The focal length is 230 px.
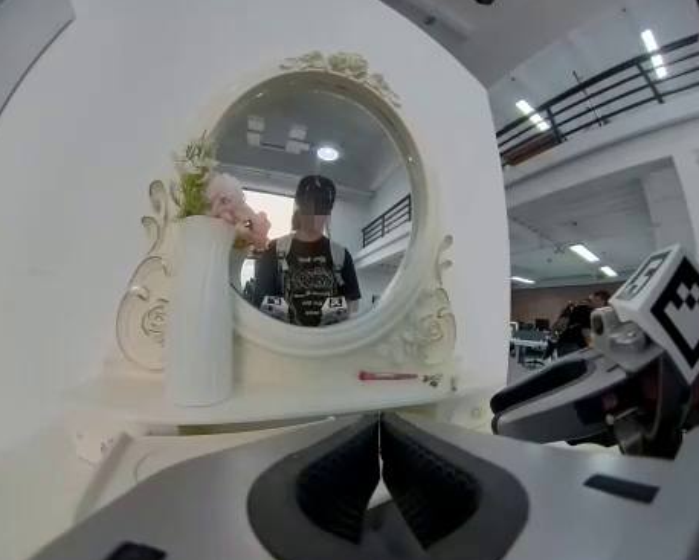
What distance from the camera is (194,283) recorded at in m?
0.26

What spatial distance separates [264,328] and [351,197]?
326 mm

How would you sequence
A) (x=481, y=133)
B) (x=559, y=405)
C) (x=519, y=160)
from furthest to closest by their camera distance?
(x=519, y=160), (x=481, y=133), (x=559, y=405)

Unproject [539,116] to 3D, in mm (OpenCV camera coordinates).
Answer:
(2410, -2289, 2139)

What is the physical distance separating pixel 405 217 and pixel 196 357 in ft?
1.61

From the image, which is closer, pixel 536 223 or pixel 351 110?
pixel 351 110

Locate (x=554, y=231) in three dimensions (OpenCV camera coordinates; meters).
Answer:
(3.455, -0.946, 3.027)

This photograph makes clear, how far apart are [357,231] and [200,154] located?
1.046 feet

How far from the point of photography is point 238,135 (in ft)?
1.36

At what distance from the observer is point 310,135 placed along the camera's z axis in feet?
1.57

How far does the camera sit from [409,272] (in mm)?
477

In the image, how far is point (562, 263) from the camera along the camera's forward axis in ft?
12.41

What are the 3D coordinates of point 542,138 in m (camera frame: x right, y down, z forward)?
(2.386, -1.931, 2.138)

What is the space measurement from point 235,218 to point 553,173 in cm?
308.9

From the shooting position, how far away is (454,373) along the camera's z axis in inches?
17.84

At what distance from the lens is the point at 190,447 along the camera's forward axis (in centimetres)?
17.1

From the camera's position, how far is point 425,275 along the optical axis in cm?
47.5

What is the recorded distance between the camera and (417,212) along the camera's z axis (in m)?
0.52

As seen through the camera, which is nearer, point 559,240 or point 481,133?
point 481,133

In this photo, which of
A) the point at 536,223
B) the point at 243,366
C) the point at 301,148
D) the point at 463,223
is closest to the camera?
the point at 243,366

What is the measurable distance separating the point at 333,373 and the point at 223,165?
1.452 feet

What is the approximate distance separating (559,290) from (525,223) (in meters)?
2.62

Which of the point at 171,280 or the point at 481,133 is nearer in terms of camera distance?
the point at 171,280
